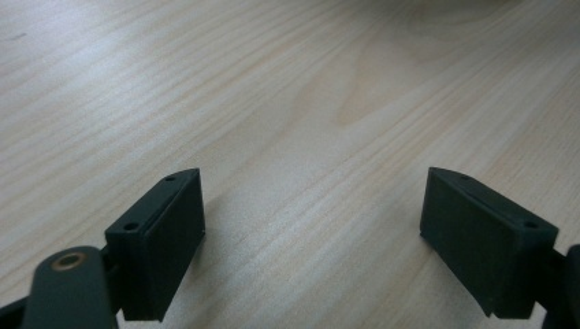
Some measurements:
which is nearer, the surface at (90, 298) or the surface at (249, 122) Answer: The surface at (90, 298)
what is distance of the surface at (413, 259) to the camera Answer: ~4.1 inches
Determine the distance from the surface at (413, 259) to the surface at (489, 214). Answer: ~1.7 inches
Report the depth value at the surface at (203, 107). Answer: ~5.4 inches
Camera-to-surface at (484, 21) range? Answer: ~6.7 inches
